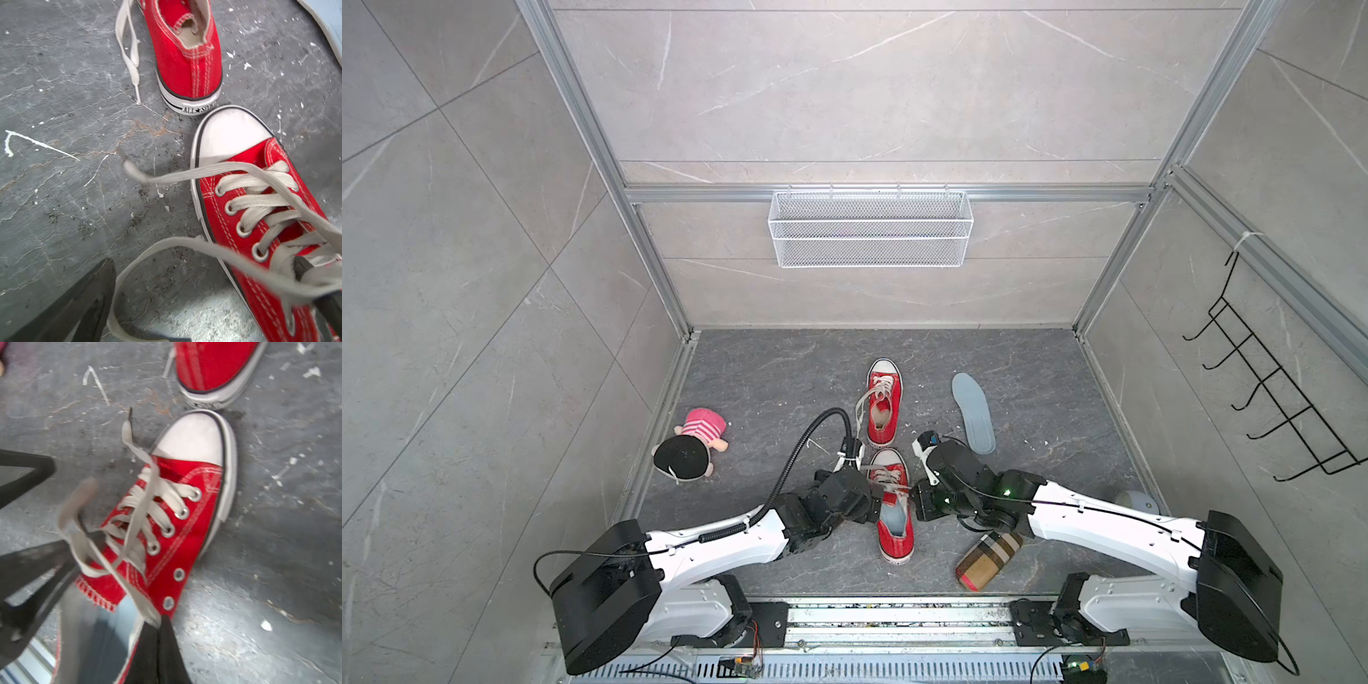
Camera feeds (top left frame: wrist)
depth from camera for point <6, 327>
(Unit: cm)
15.6
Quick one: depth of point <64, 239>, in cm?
17.1
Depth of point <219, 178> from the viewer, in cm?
13.8
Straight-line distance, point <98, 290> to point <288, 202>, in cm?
11.0
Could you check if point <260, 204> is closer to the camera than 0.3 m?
yes
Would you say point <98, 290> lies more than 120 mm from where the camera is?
no
